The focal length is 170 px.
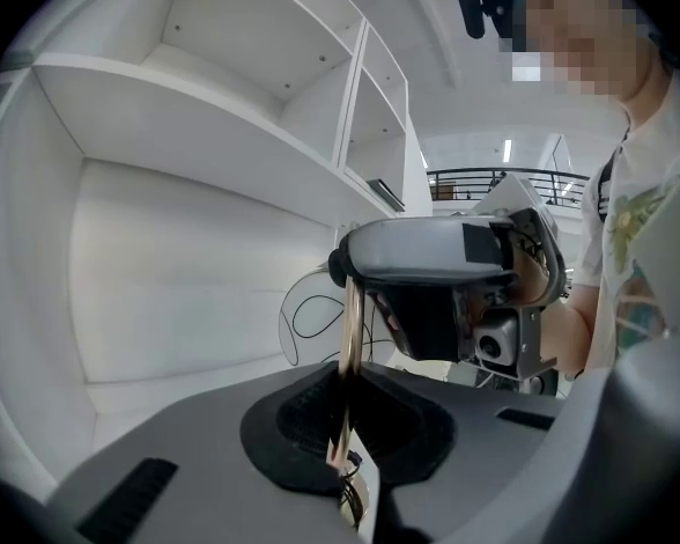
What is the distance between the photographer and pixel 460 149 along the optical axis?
3666 mm

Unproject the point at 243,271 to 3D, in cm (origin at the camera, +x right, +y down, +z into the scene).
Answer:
(-23.5, -0.2, 39.4)

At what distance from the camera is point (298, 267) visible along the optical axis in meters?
0.525

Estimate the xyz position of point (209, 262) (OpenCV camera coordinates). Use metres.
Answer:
(-0.284, -0.023, 0.331)

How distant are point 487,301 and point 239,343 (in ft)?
1.624

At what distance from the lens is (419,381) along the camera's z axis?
0.071 m

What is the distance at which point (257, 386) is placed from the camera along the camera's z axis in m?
0.067

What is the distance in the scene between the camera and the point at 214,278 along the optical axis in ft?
1.120

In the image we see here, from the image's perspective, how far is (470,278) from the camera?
6.8 cm

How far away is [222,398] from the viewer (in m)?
0.053

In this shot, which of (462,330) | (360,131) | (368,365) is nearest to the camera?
(368,365)

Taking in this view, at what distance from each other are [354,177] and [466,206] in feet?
12.124

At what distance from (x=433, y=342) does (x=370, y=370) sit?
7.1 centimetres

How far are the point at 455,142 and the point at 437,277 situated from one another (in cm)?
587.1

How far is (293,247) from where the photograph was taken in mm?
499

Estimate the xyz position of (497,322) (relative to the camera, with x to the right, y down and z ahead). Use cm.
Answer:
(10.6, 3.3, 9.1)

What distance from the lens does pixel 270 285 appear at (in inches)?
17.95

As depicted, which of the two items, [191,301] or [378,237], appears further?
[191,301]

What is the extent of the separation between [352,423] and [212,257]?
39.8cm

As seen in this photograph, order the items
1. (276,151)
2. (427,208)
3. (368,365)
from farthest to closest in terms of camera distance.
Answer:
(427,208) > (276,151) > (368,365)

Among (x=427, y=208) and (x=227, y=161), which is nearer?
(x=227, y=161)

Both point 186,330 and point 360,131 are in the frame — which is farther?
point 360,131

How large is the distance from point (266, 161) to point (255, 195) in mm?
171
